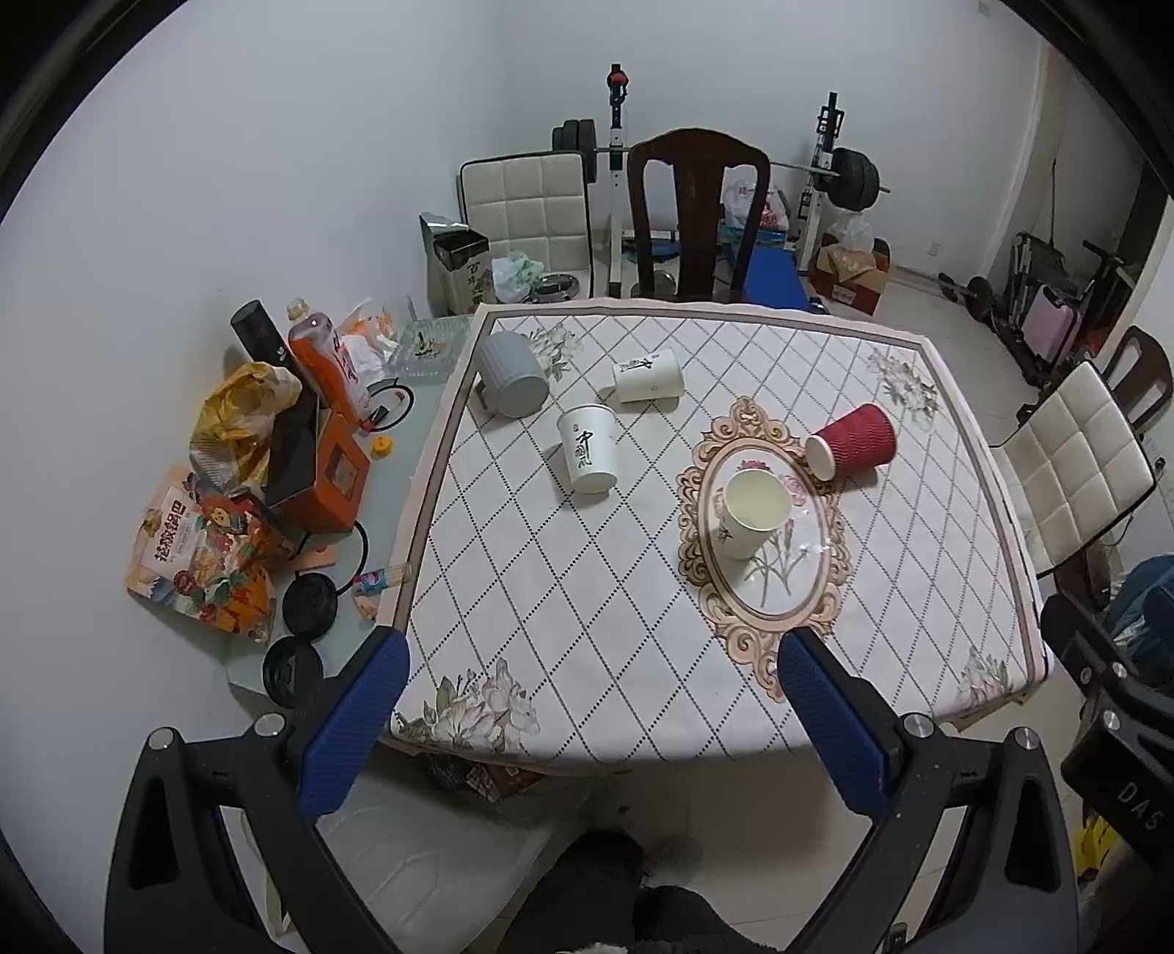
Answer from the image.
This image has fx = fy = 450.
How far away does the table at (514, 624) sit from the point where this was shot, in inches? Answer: Maybe 19.0 inches.
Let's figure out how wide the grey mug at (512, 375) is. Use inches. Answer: Something like 3.3 inches.
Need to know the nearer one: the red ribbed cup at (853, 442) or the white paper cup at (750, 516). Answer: It's the white paper cup.
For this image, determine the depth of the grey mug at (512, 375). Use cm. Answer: Its depth is about 58.5 centimetres.
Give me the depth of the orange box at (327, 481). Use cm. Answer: Looks like 49.8 centimetres.
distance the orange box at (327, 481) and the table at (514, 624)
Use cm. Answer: 29.5 centimetres or so.
